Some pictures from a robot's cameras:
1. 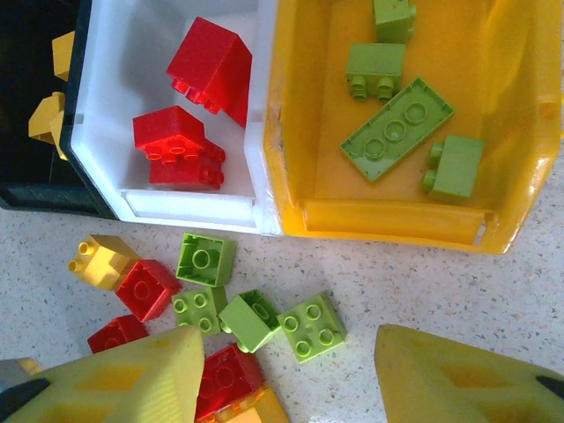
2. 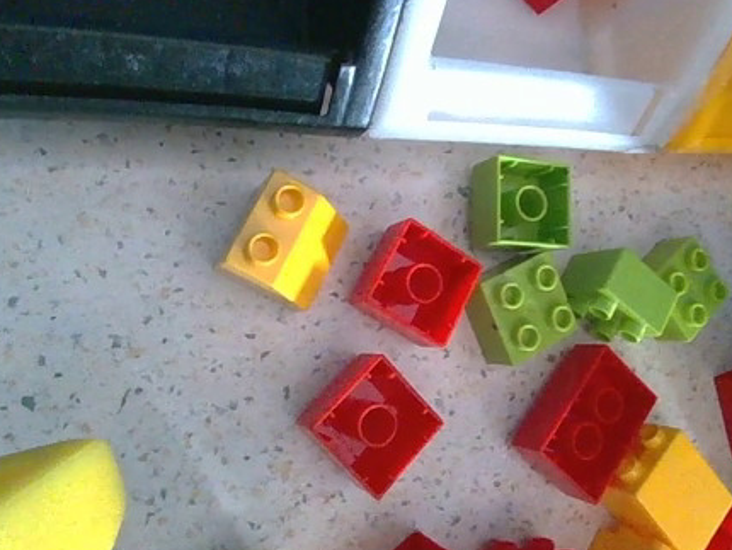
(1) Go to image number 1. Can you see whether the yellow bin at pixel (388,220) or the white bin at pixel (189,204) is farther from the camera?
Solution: My answer is the white bin.
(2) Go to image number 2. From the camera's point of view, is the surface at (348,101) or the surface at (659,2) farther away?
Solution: Farther: the surface at (659,2)
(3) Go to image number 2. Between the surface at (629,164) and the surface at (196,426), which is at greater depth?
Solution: The surface at (629,164) is the more distant one.
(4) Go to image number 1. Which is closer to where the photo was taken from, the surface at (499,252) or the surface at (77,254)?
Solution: The surface at (499,252) is nearer.
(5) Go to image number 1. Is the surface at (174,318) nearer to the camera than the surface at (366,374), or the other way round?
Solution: That's the surface at (366,374).
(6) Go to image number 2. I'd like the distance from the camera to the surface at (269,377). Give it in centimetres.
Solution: Looks like 22 cm.
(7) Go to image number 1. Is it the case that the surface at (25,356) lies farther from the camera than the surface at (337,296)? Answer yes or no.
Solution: Yes.
